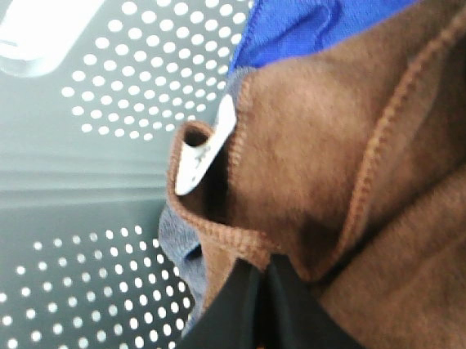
Question: how should the end effector move to reach the blue cloth seen at [302, 24], relative to itself
A) 0.023 metres to the right; 0.072 metres down; 0.117 metres forward
B) 0.023 metres to the right; 0.072 metres up; 0.117 metres forward
C) 0.023 metres to the left; 0.072 metres up; 0.117 metres forward
D) 0.023 metres to the left; 0.072 metres down; 0.117 metres forward
Answer: B)

Question: gripper axis vs the large dark brown plush towel seen at [327, 163]: inside 0.01 metres?
A) No
B) Yes
Answer: A)

Question: Determine whether the grey perforated plastic basket seen at [91, 188] is within 0.08 metres of the end-effector fingertips.
A) Yes
B) No
Answer: B)

Question: Distance from the jaw tips to the large dark brown plush towel seen at [327, 163] along the approach axis?
A) 0.007 metres
B) 0.013 metres
C) 0.025 metres
Answer: C)

